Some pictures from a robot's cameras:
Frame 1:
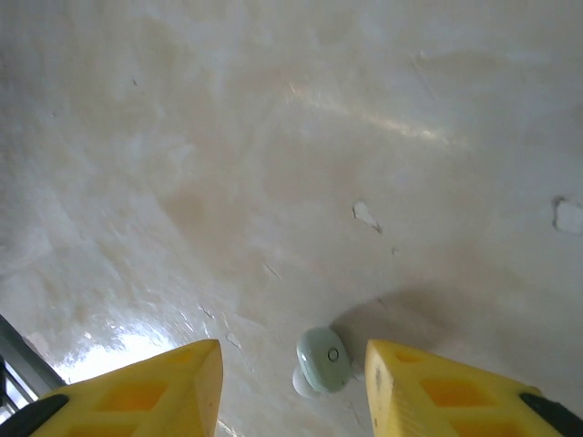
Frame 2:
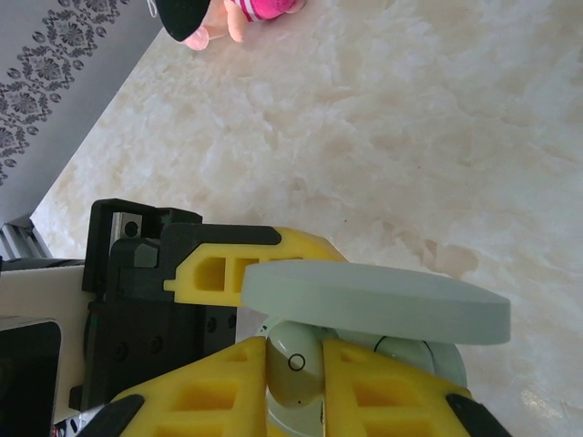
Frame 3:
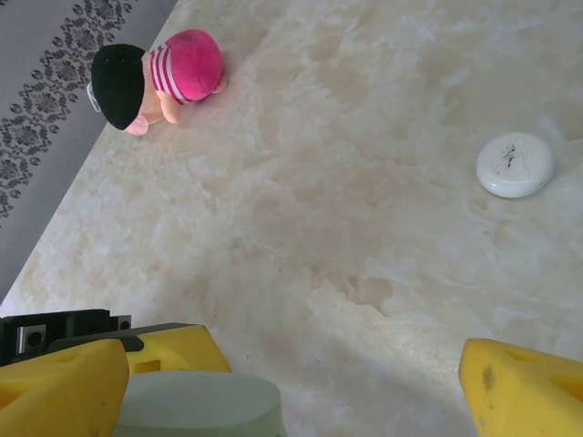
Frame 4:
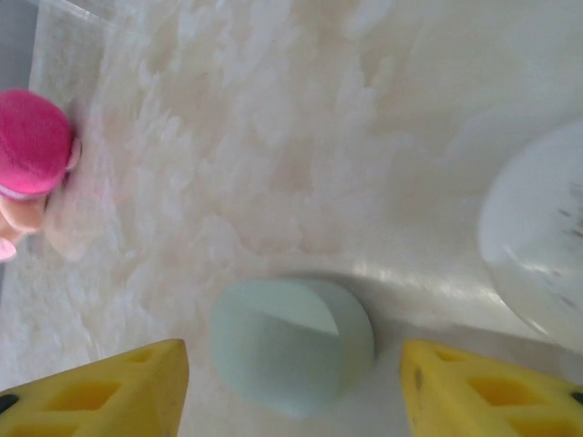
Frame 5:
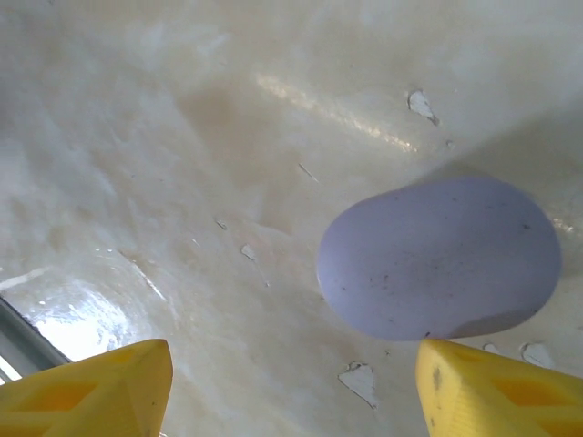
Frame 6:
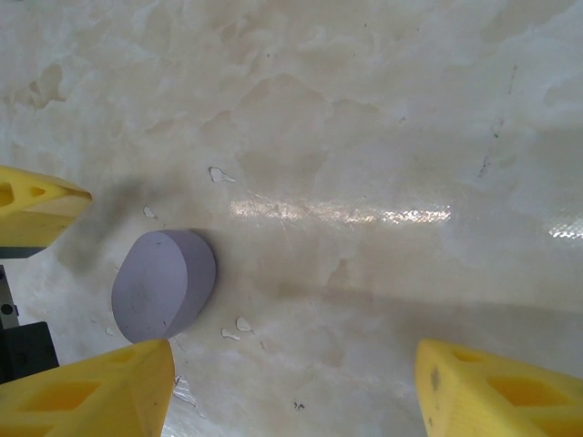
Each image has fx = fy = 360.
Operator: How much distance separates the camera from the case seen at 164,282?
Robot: About 15.9cm
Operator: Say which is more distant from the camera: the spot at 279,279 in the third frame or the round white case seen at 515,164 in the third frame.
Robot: The spot at 279,279 in the third frame
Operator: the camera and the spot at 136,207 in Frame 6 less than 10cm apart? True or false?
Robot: False
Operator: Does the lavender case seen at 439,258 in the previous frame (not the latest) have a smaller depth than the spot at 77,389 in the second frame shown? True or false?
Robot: True
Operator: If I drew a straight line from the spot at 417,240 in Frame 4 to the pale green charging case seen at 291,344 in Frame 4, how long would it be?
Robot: About 4.9cm
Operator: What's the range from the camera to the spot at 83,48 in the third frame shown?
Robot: About 57.1cm
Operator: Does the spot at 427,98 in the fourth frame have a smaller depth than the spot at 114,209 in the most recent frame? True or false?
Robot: True
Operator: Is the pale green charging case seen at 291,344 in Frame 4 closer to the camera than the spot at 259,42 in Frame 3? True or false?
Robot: True
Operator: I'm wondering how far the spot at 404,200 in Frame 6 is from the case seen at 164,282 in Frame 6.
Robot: About 10.8cm
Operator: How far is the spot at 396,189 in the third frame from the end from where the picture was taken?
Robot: About 11.5cm
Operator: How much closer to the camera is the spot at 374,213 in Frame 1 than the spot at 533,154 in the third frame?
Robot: 13.9cm
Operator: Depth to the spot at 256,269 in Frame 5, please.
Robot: About 14.1cm
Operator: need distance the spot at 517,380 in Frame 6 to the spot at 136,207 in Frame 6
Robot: About 19.1cm
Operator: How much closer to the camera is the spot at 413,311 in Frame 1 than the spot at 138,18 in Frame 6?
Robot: 8.8cm
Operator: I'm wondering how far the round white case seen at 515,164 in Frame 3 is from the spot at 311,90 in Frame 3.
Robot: About 22.4cm
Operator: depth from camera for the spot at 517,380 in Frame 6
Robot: About 7.1cm
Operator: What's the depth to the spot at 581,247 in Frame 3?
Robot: About 23.5cm
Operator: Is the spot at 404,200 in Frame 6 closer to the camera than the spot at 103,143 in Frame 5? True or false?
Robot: True
